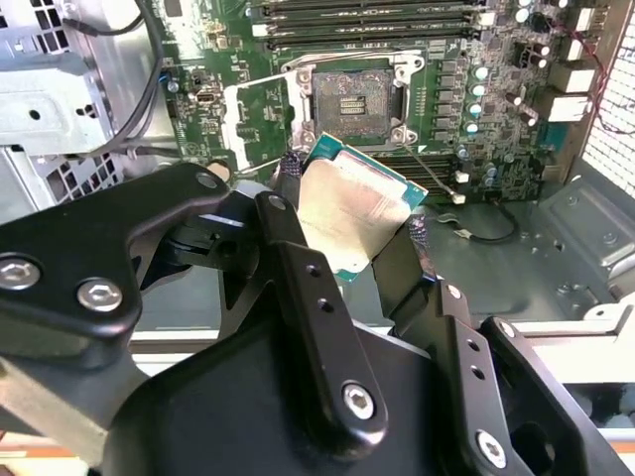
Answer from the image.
- Is the surface at (277, 364) at a shallower depth than the cpu located at (352, 212)?
- Yes
- Kindly provide the distance between the cpu located at (352, 212) and the surface at (225, 226). Report lengths in centimetres.
- I'd say 5.8 centimetres.
- Give an estimate of the distance between the surface at (344, 20) and the surface at (277, 364). Report lengths in centimetres.
- Around 26.0 centimetres.
- Check if the surface at (390, 449) is closer to camera than the surface at (546, 109).
- Yes
- From where the camera sits, does the surface at (344, 20) lie nearer than the surface at (358, 383)?
- No
- does the surface at (545, 446) sit further than 21 centimetres away from the lens
- No
- In this picture, how far from the camera is the surface at (225, 226) in centimetres?
- The camera is 10.1 centimetres from the surface at (225, 226).
